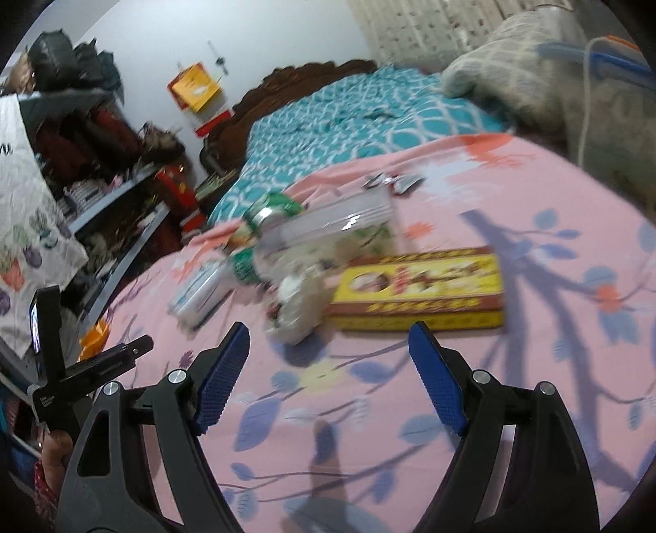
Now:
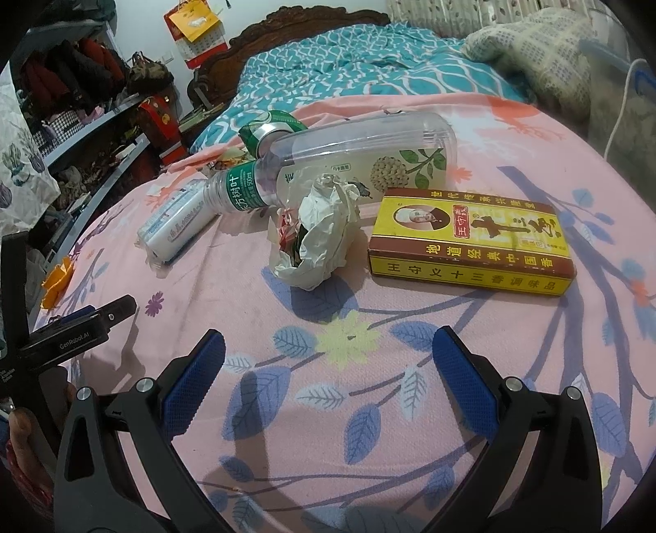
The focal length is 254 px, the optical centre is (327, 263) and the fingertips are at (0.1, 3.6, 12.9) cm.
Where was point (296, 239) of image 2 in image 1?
[277, 310]
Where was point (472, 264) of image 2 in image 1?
[407, 314]
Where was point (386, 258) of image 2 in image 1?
[344, 317]
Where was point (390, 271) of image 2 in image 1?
[349, 326]
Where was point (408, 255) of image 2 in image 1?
[358, 313]
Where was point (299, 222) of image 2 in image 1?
[279, 298]
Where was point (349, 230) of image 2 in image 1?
[316, 299]
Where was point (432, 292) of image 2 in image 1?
[383, 338]
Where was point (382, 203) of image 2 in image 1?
[344, 273]
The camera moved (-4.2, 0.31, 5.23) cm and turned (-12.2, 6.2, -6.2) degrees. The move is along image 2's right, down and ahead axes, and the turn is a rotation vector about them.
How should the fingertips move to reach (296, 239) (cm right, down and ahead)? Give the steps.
Same point in image 1: (277, 310)
Lens distortion: small
Without the rotation = (277, 310) rotated by (12.2, -6.2, 6.2) degrees = (247, 249)
Disparity in x = 247 - 296 = -49 px
Pixels from centre = 247 - 327 = -80 px
Depth = (focal length · move right - pixels from centre · move ahead) / disparity = (254 · (-4.2) - (-80) · 5.23) / (-49) = (-1066.8 - (-418.4)) / (-49) = -648.4 / (-49) = 13.2 cm
Right of the camera = (x - centre x) · depth / focal length = (296 - 327) · 13.2 / 254 = -1.6 cm
Down from the camera = (y - centre y) · depth / focal length = (239 - 263) · 13.2 / 254 = -1.2 cm
From the fingertips = (right, down, depth) - fingertips = (-1.6, -1.2, 13.2) - (0.1, 3.6, 12.9) = (-1.7, -4.8, 0.3) cm
Would the fingertips close on that exact spot? no
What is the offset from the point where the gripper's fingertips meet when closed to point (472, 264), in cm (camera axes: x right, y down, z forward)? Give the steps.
Same point in image 1: (407, 314)
Lens distortion: too large to triangulate
Estimated depth ≈ 11.2 cm
Right of the camera ≈ 7.2 cm
Down from the camera ≈ 0.1 cm
From the fingertips = (right, down, depth) - fingertips = (7.2, 0.1, 11.2) - (0.1, 3.6, 12.9) = (7.1, -3.5, -1.7) cm
Would the fingertips close on that exact spot? no
